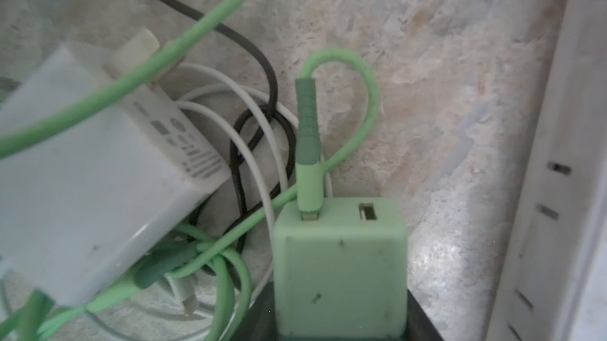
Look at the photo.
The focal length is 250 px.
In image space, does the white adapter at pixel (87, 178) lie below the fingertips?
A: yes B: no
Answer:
B
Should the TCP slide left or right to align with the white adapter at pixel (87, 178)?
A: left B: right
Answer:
A
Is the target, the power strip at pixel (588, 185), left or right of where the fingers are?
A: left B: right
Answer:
B
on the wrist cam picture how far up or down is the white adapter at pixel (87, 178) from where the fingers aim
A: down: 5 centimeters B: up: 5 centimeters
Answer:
B
